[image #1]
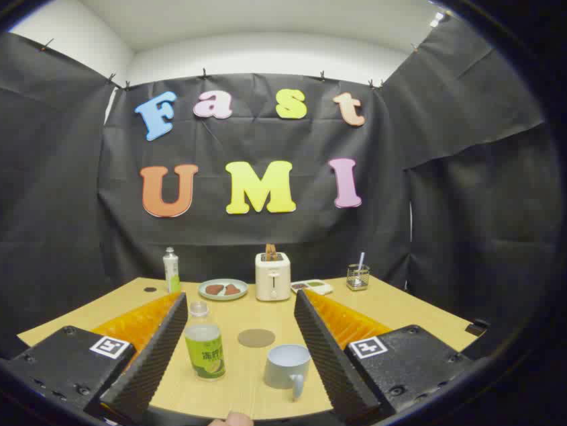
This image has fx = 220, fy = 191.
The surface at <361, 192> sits 113.4 cm from the camera.
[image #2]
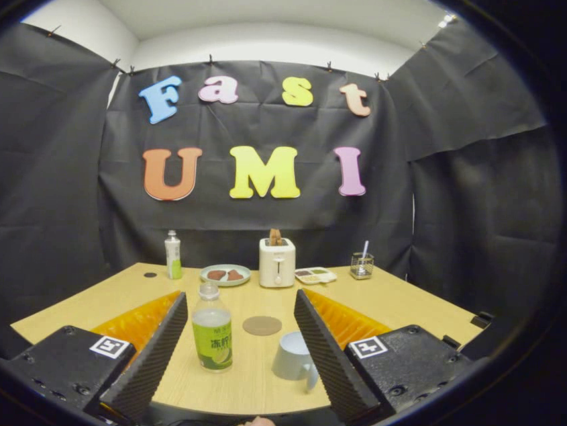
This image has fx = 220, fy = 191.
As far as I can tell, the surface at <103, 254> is 77.2 cm from the camera.
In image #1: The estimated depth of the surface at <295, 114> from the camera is 112.1 cm.
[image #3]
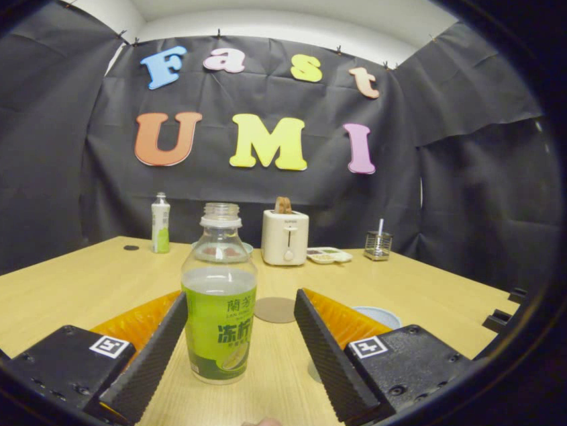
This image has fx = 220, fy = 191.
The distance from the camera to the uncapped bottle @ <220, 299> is 12.4 cm.
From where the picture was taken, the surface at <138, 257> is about 49.6 cm away.
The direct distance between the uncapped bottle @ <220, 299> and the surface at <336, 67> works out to 144.7 cm.
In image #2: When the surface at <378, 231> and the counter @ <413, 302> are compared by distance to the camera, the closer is the counter @ <413, 302>.
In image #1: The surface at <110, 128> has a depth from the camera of 84.1 cm.
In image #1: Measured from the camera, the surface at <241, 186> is 102.8 cm away.
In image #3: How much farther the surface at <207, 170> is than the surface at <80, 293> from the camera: 60.2 cm.
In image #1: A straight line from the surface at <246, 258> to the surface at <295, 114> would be 93.8 cm long.
